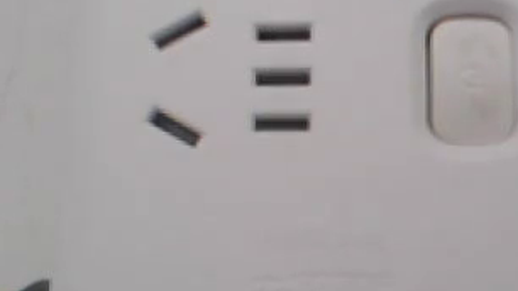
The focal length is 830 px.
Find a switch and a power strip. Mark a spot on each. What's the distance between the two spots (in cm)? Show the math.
Switch: at (469, 49), depth: about 11.1 cm
Power strip: at (330, 273), depth: about 10.5 cm
Gap across the image: about 3.4 cm
Depth gap = 11.1 - 10.5 = 0.6 cm
Total distance = sqrt(gap across the image^2 + depth gap^2) = sqrt(3.4^2 + 0.6^2) = 3.5 cm
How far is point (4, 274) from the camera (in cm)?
13.8
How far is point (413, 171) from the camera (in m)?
0.107
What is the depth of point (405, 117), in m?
0.109
